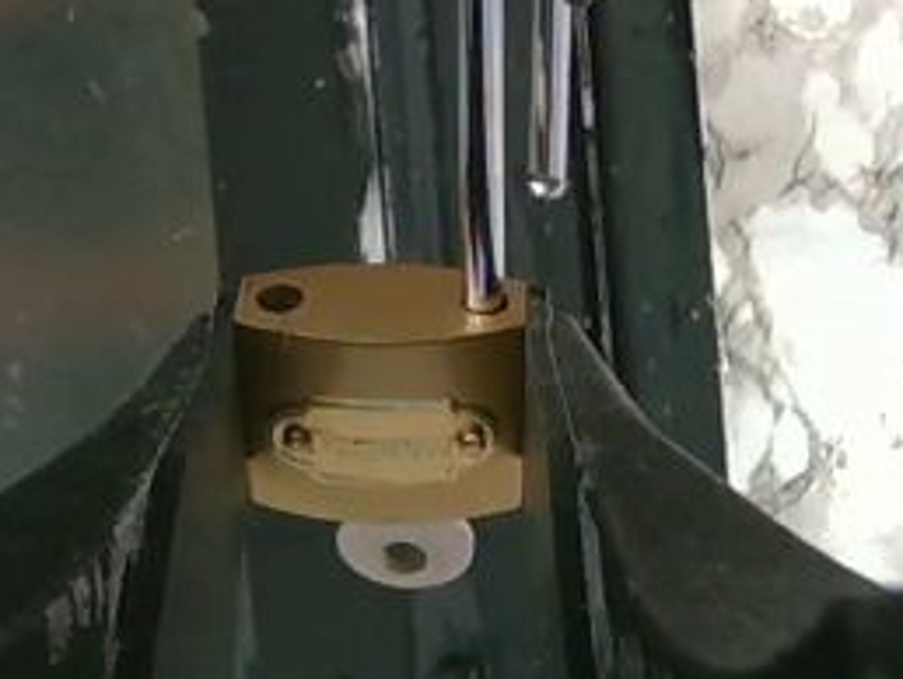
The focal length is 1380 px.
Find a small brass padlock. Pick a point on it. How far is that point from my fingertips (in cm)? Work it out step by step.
Where the fingertips would meet: pixel (390, 350), depth ≈ 14.9 cm
Small brass padlock: pixel (379, 386), depth ≈ 13.7 cm
Forward = object depth - fingertip depth = 13.7 - 14.9 = -1.2 cm
Right of the fingertips ≈ -0.1 cm
Down from the fingertips ≈ 0.2 cm
Total distance = sqrt(forward^2 + right^2 + down^2) = sqrt((-1.2)^2 + (-0.1)^2 + 0.2^2) = 1.2 cm
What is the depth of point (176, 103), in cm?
44.0
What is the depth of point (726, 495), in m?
0.094
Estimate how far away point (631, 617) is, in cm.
7.5
